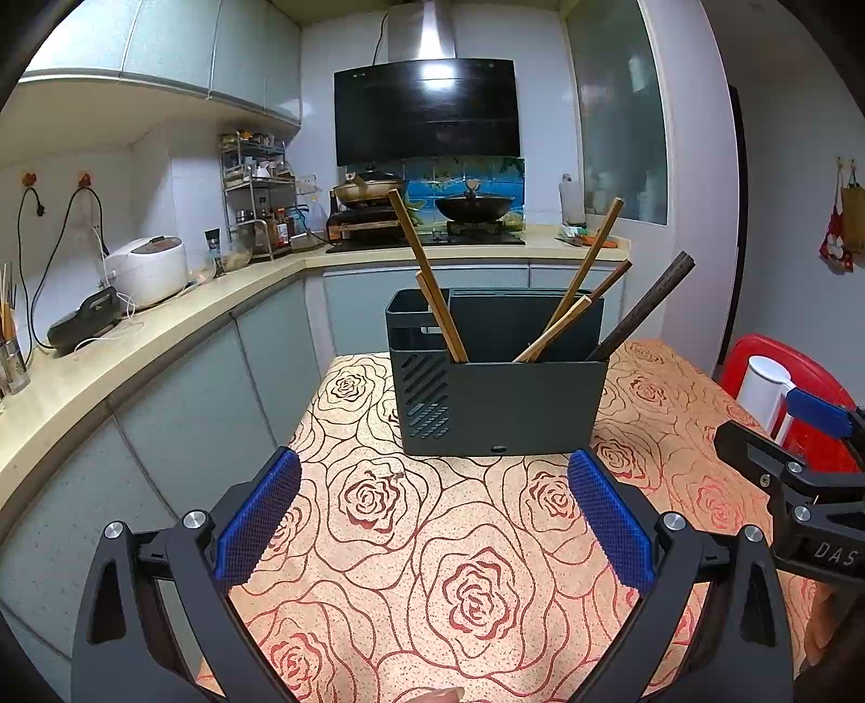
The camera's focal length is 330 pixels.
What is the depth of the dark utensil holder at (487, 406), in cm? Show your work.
Actual size: about 17.3 cm
Edge pixels: (496, 289), (496, 455)
Size in pixels = 455 - 289 = 166 px
Depth = focal length * actual size / size in pixels = 330 * 17.3 / 166 = 34.4 cm
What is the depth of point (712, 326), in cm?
82.5
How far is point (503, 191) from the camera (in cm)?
145.7
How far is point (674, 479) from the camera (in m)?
0.270
